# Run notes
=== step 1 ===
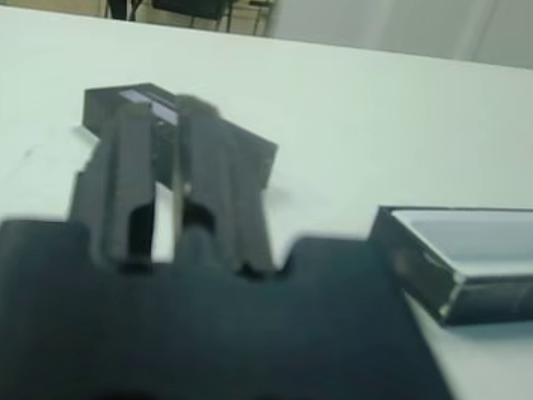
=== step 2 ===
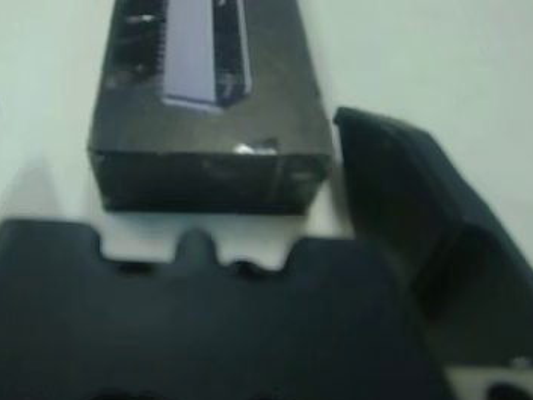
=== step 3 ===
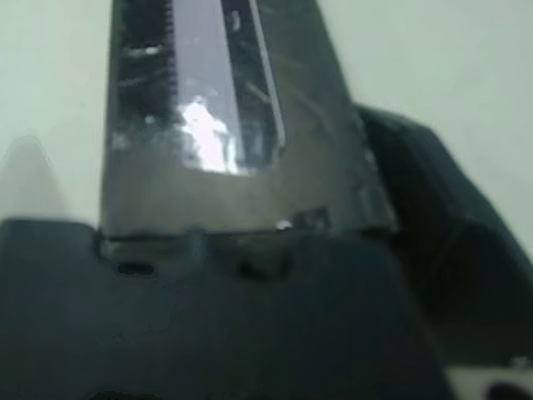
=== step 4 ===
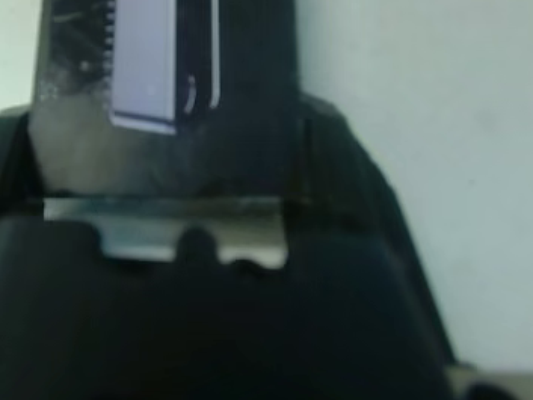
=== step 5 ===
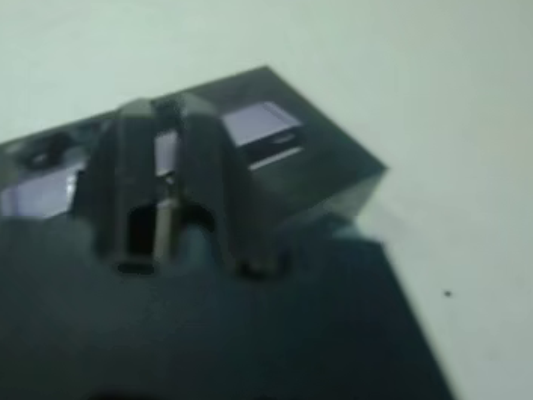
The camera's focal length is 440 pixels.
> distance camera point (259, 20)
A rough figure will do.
About 220 millimetres.
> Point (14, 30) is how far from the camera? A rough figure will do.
About 175 millimetres.
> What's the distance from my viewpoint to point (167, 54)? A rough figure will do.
About 187 millimetres.
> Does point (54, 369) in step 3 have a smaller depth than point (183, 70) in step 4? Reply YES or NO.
YES.
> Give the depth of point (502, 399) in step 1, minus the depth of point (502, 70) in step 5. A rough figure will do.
-68 millimetres.
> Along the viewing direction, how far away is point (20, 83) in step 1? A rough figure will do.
About 300 millimetres.
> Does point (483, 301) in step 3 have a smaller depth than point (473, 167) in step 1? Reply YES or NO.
YES.
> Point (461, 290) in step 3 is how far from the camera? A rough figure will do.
About 84 millimetres.
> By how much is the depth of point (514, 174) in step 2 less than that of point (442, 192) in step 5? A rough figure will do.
23 millimetres.
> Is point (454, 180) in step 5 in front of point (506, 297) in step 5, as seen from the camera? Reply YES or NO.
NO.
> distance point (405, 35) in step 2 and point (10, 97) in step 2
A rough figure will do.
About 146 millimetres.
